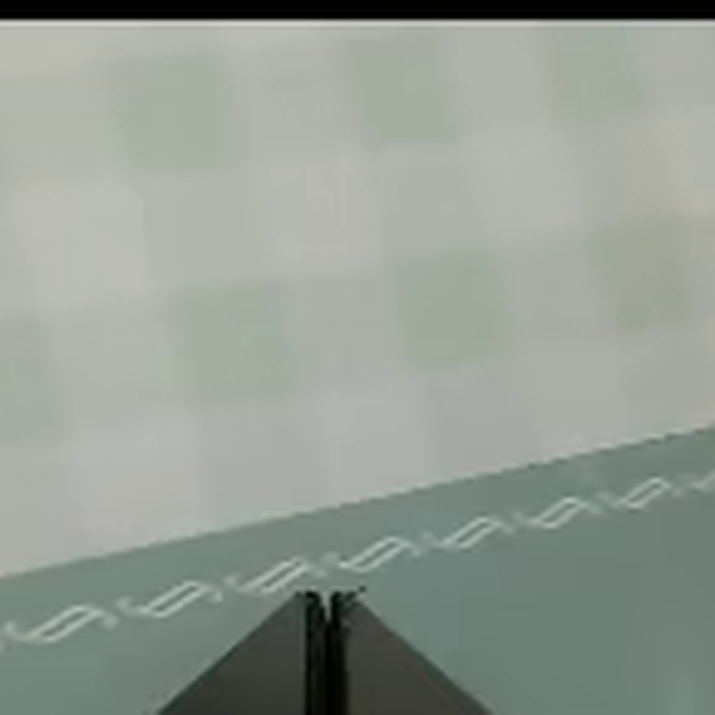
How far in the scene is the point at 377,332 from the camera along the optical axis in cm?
40.7

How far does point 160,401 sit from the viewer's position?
0.379 meters

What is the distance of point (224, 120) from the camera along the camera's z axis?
0.396 m

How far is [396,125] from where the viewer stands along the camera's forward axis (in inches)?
16.39

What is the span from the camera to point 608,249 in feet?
1.449

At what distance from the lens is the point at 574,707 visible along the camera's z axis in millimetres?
413

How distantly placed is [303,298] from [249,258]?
2.2 centimetres

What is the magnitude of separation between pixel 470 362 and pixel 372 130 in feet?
0.284

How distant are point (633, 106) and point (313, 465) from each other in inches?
7.23

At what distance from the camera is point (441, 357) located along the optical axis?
41.4 cm

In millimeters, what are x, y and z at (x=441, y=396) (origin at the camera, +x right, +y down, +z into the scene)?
(29, 14, 412)

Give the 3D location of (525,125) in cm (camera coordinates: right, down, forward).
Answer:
(6.0, -8.3, 43.4)

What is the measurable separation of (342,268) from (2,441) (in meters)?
0.125

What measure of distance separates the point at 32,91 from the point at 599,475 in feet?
0.765

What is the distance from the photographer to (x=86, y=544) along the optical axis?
0.366m

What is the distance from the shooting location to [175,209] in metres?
0.387

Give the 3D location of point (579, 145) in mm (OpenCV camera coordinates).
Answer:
(81, -77, 441)

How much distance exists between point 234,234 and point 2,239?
0.241 ft
